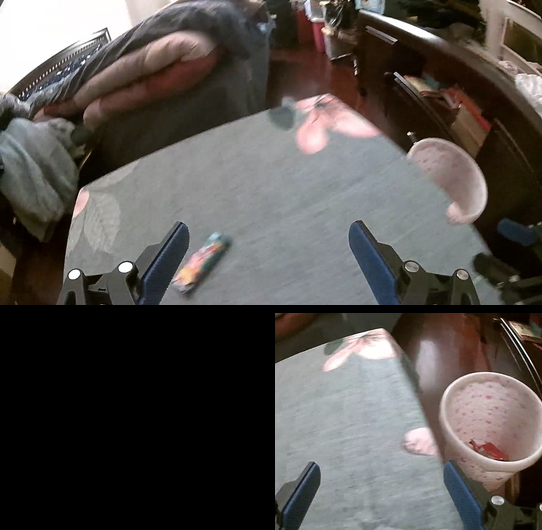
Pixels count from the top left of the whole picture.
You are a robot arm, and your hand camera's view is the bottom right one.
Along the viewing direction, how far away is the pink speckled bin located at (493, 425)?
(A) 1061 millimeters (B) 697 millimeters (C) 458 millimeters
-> (C) 458 millimeters
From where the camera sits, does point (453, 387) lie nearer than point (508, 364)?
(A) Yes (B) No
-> (A) Yes
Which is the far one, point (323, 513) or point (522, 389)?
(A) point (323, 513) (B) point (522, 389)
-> (B) point (522, 389)
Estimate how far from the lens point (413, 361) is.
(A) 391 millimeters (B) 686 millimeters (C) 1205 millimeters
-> (C) 1205 millimeters
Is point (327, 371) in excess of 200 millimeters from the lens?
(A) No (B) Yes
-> (B) Yes
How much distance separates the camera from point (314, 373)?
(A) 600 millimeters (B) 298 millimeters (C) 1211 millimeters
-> (B) 298 millimeters
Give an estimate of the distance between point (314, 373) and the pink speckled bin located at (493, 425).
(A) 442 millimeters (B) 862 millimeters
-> (A) 442 millimeters
